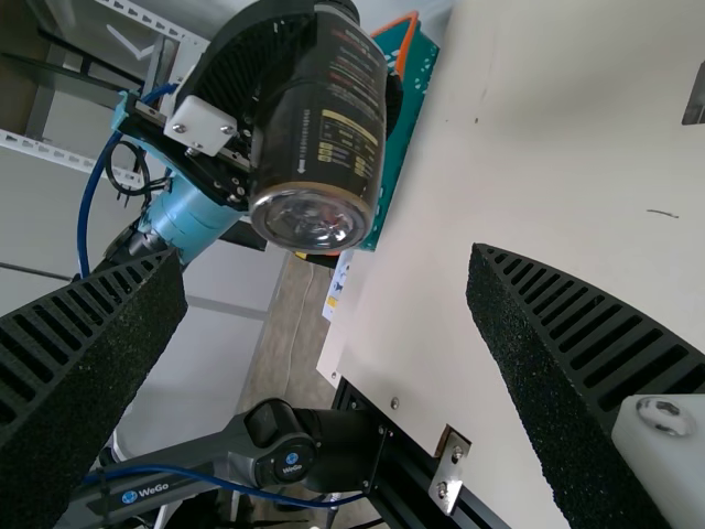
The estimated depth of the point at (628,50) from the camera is 0.380 m.
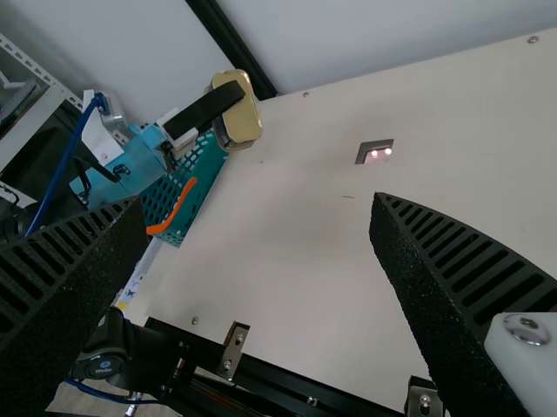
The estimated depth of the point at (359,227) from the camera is 0.528 m.
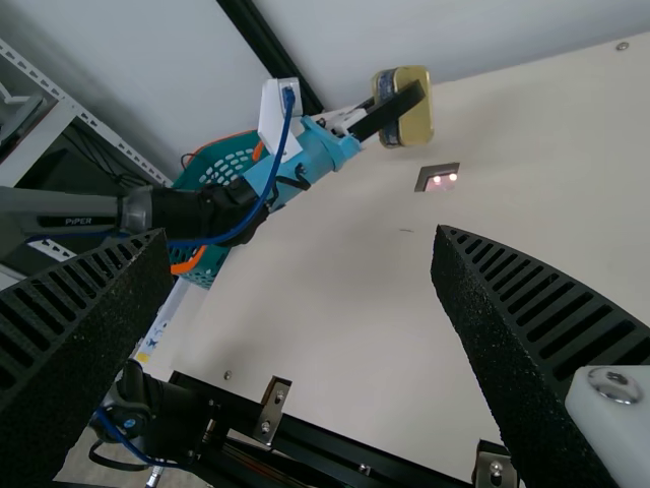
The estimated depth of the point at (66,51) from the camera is 1.128 m.
